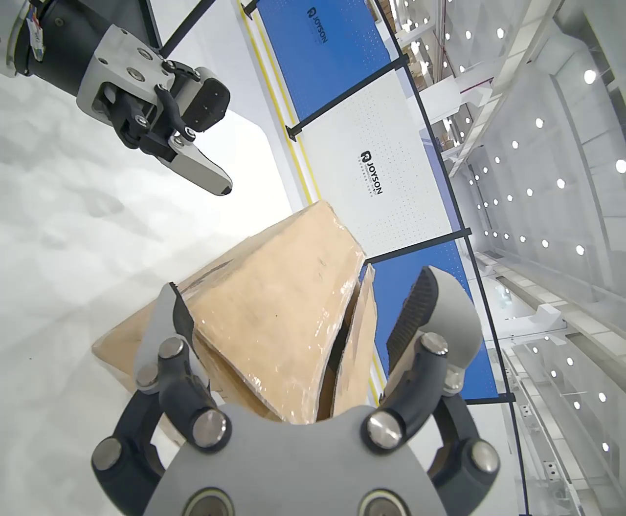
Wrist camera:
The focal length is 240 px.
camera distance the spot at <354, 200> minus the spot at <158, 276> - 6.5 ft
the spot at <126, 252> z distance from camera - 0.9 ft
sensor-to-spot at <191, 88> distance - 0.7 ft
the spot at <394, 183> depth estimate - 6.8 ft
